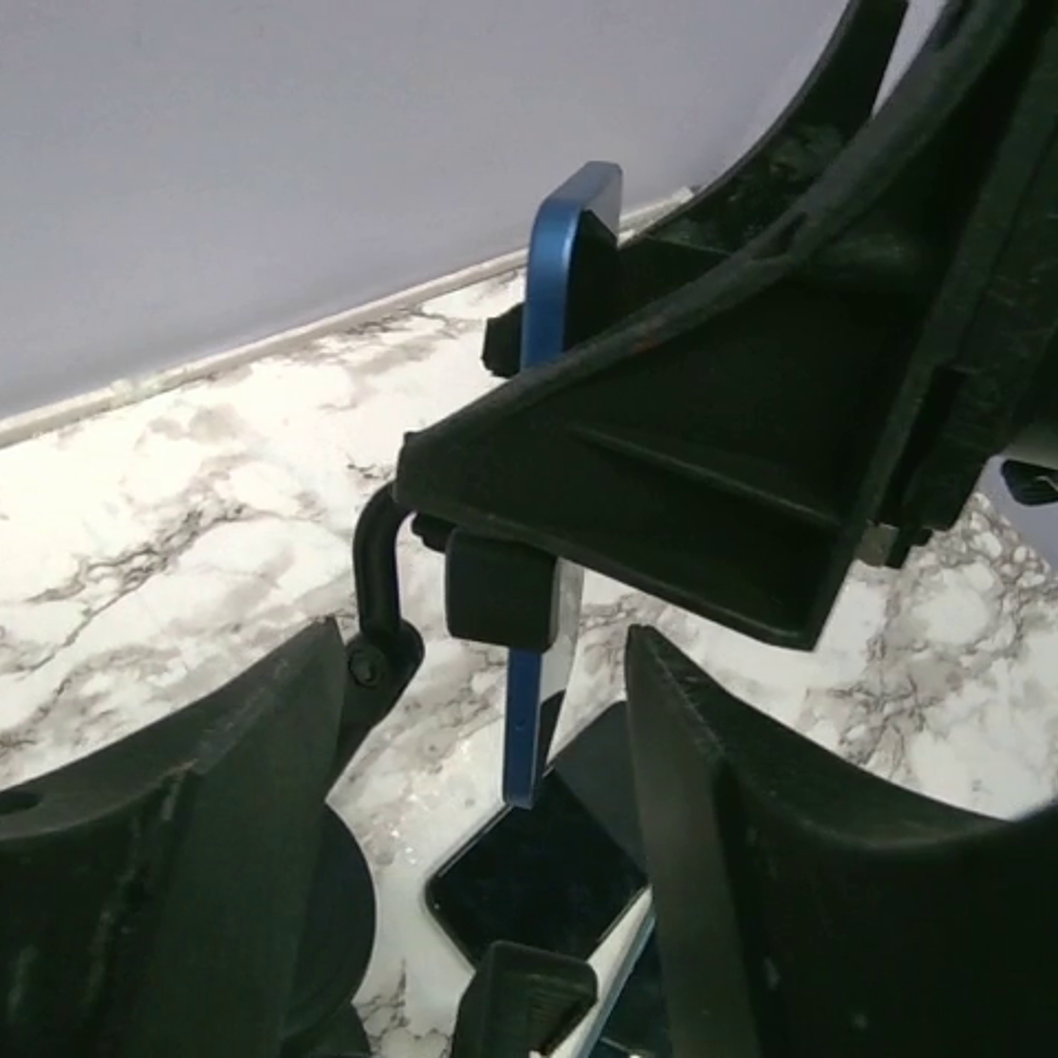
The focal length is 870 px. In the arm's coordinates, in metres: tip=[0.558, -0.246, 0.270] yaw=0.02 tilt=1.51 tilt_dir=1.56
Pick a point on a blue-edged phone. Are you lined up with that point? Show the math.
Blue-edged phone: at (569, 287)
Spot straight below the gripper: (256, 929)
Gap right in the image ~ 0.000 m
Gap up in the image ~ 0.051 m
Image right, in the arm's axes = (cos(yaw), sin(yaw)) = (cos(0.02), sin(0.02)) = (1.000, 0.020)
Image up, in the arm's axes = (-sin(yaw), cos(yaw)) = (-0.020, 1.000)
Move = gap right * image right + gap up * image up = 0.000 * (1.000, 0.020) + 0.051 * (-0.020, 1.000) = (-0.001, 0.051) m
Goal = tip + move = (0.558, -0.246) + (-0.001, 0.051) = (0.557, -0.195) m
Distance to move = sqrt((-0.001)**2 + 0.051**2) = 0.051 m
Lined up (within 0.02 m)? 0.051 >= 0.02, so no
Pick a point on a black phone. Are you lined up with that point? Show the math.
Black phone: at (549, 876)
Spot straight below the gripper: (256, 929)
Gap right in the image ~ 0.122 m
Gap up in the image ~ 0.031 m
Image right, in the arm's axes = (cos(yaw), sin(yaw)) = (cos(0.02), sin(0.02)) = (1.000, 0.020)
Image up, in the arm's axes = (-sin(yaw), cos(yaw)) = (-0.020, 1.000)
Move = gap right * image right + gap up * image up = 0.122 * (1.000, 0.020) + 0.031 * (-0.020, 1.000) = (0.121, 0.033) m
Goal = tip + move = (0.558, -0.246) + (0.121, 0.033) = (0.679, -0.213) m
Distance to move = sqrt(0.121**2 + 0.033**2) = 0.125 m
Lined up (within 0.02 m)? 0.125 >= 0.02, so no
